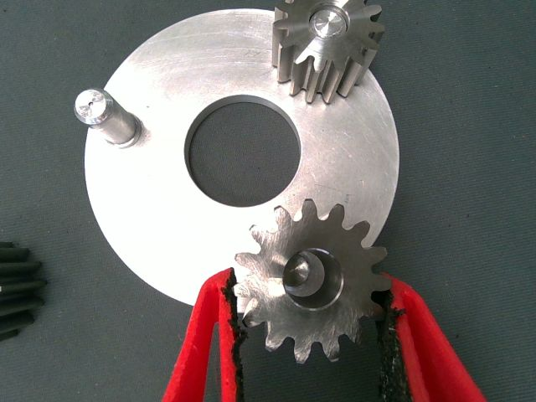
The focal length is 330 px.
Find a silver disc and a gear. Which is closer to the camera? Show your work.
Silver disc: pixel (173, 234), depth ≈ 13.5 cm
Gear: pixel (310, 284), depth ≈ 8.2 cm
Depths: 8.2 < 13.5
Closer: gear
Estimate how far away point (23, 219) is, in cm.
14.1
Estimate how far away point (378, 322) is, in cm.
8.5
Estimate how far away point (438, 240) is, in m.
0.143
